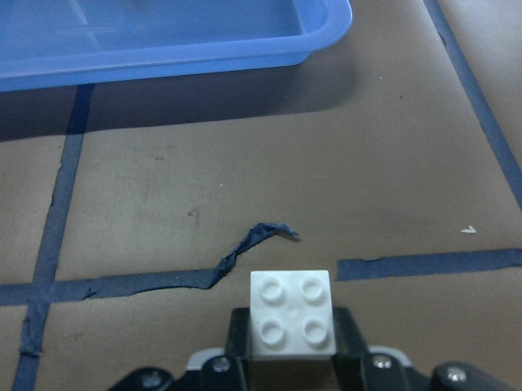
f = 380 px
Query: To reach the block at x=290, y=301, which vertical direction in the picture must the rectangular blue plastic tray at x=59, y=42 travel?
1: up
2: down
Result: 2
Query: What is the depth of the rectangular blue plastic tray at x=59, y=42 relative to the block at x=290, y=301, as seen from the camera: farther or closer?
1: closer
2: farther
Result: 2
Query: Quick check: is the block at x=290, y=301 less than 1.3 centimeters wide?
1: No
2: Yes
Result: 1
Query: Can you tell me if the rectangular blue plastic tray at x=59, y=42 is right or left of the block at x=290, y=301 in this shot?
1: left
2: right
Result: 1
